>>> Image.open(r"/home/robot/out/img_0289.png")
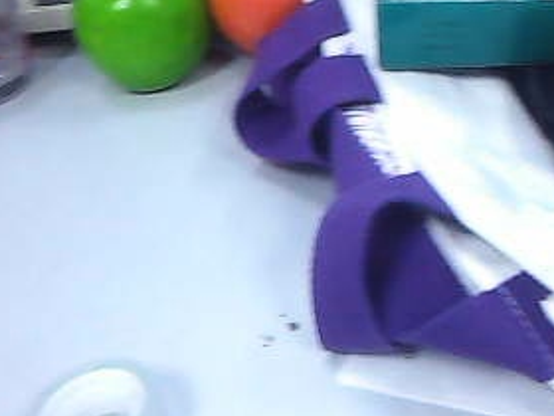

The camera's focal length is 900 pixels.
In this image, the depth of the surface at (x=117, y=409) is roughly 33 cm.
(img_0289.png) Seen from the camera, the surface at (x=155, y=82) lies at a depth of 52 cm.
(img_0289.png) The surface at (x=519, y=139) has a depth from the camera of 36 cm.
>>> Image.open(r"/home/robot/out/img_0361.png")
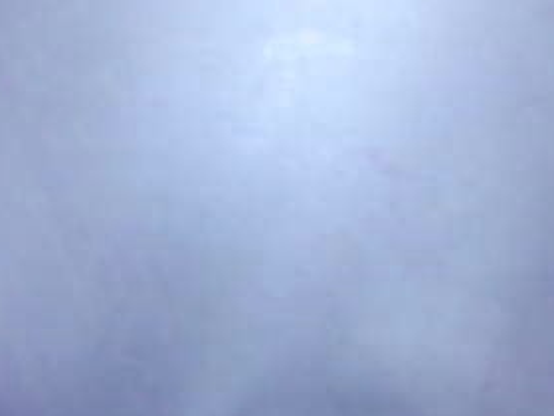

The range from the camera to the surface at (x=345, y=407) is 11 cm.
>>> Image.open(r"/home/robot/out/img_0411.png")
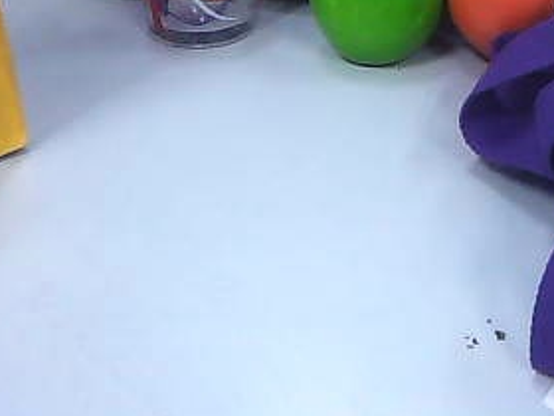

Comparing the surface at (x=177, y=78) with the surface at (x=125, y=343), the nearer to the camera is the surface at (x=125, y=343).
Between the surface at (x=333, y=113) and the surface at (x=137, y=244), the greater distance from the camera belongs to the surface at (x=333, y=113).
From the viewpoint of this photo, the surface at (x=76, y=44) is 57 cm away.
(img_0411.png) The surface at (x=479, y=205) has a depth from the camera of 41 cm.
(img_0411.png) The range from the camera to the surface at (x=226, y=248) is 39 cm.
